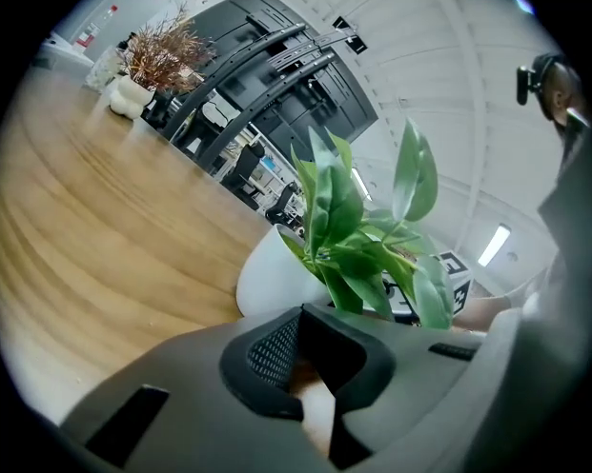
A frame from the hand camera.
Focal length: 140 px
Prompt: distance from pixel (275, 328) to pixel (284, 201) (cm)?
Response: 254.5

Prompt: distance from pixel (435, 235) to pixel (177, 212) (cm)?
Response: 458.8

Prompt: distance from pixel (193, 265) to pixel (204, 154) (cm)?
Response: 55.5

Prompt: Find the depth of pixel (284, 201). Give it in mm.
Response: 2517

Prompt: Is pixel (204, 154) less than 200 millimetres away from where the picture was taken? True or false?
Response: False.

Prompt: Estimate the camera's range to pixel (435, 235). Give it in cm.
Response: 282.7

